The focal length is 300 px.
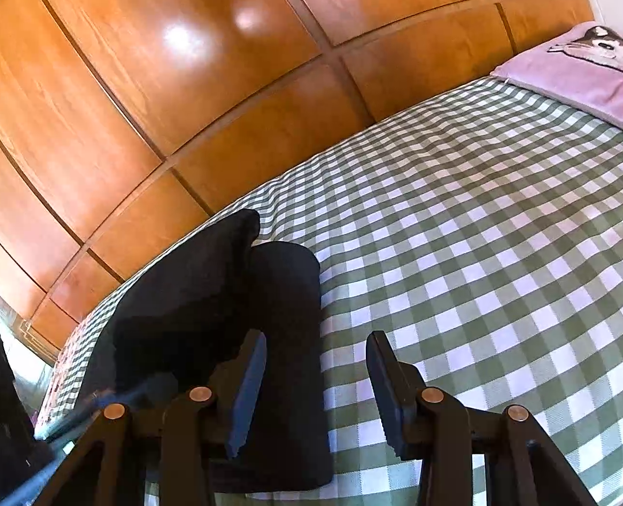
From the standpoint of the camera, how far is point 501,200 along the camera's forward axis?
0.655 ft

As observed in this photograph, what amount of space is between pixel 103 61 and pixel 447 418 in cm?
67.6

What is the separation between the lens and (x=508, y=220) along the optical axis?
0.599 feet

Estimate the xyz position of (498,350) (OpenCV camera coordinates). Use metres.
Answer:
(0.101, 0.053, 0.129)

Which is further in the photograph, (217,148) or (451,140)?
(217,148)

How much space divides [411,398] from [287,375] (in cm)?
10.7

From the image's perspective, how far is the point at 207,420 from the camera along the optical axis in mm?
66

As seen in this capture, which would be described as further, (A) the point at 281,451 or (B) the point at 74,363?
(B) the point at 74,363

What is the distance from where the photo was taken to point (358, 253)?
0.248 metres

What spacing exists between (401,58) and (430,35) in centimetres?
7.9

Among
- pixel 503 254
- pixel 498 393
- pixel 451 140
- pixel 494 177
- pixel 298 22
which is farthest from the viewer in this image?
pixel 298 22

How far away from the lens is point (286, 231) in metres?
0.341

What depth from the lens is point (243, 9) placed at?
361 mm

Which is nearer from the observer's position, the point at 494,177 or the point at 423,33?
the point at 494,177

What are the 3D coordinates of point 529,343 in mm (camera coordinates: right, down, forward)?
(117, 48, 120)

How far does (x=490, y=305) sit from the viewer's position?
0.151 meters

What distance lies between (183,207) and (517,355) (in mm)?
623

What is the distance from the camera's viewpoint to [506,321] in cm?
13.8

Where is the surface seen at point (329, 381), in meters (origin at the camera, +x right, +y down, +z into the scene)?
(0.012, 0.081, 0.173)

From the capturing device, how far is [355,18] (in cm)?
37.9

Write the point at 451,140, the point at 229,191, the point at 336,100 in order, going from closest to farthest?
the point at 451,140 < the point at 336,100 < the point at 229,191

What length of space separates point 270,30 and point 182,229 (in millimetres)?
455

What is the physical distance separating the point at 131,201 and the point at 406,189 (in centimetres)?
57.4
